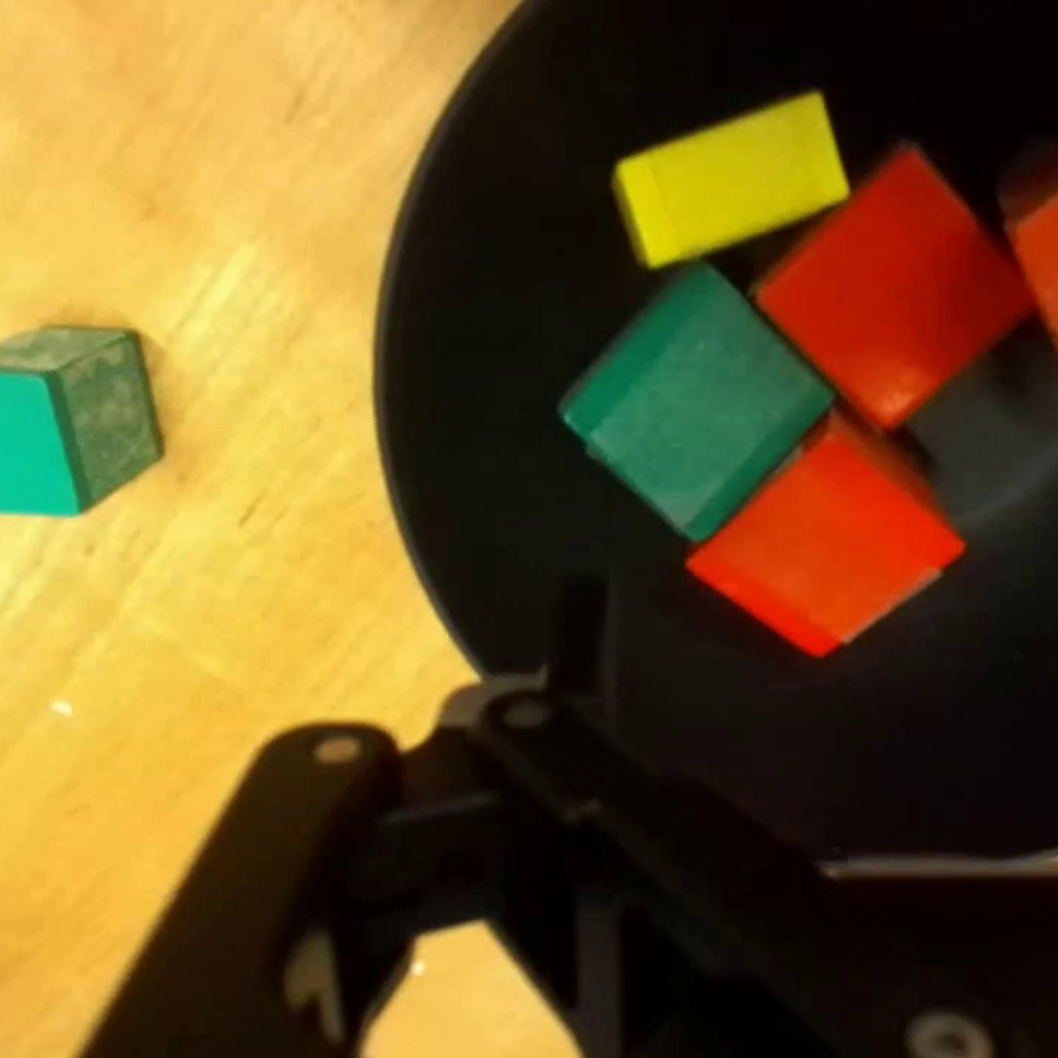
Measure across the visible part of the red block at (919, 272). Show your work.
True size ≈ 3.6 cm
Endpoints: (818, 367), (976, 219)
Size in the image = √((976 − 818)² + (367 − 219)²) = 216 px
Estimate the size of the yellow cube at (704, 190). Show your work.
True size ≈ 3.4 cm
Endpoints: (625, 219), (834, 145)
Size in the image = √((834 − 625)² + (219 − 145)²) = 222 px
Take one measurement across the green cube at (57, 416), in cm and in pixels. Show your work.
True size ≈ 4.1 cm
Endpoints: (31, 332), (86, 509)
Size in the image = √((86 − 31)² + (509 − 332)²) = 185 px
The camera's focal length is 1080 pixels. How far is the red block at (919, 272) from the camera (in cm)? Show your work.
Distance = focal length × true size ÷ size in the image = 1080 × 3.6 ÷ 216 = 18.0 cm
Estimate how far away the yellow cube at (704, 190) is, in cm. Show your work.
Distance = focal length × true size ÷ size in the image = 1080 × 3.4 ÷ 222 = 16.5 cm
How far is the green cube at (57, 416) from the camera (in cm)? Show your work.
Distance = focal length × true size ÷ size in the image = 1080 × 4.1 ÷ 185 = 23.9 cm
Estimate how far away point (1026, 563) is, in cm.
23.2
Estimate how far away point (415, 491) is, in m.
0.187
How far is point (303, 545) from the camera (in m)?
0.270
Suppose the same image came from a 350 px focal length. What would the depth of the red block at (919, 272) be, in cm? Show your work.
Distance = focal length × true size ÷ size in the image = 350 × 3.6 ÷ 216 = 5.8 cm
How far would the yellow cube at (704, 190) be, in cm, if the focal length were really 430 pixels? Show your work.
Distance = focal length × true size ÷ size in the image = 430 × 3.4 ÷ 222 = 6.6 cm
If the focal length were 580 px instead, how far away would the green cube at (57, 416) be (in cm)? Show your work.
Distance = focal length × true size ÷ size in the image = 580 × 4.1 ÷ 185 = 12.9 cm
